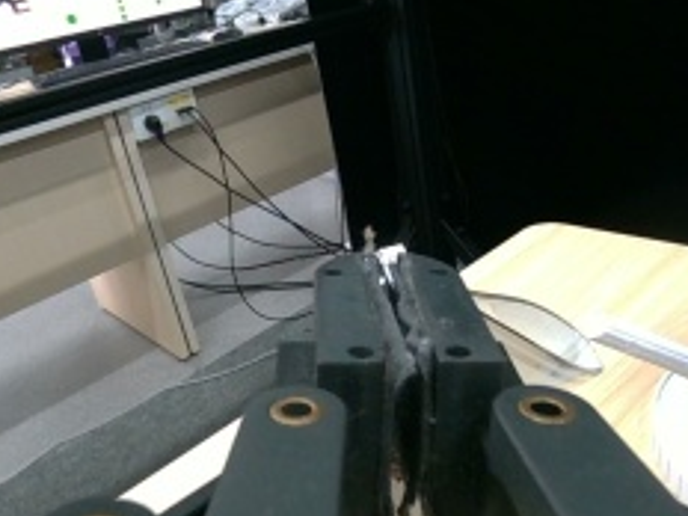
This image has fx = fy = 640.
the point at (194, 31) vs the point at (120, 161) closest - The point at (120, 161)
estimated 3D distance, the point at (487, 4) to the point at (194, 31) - 3.2 ft
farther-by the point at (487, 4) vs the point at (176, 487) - 2.6 ft
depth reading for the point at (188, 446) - 4.5 ft
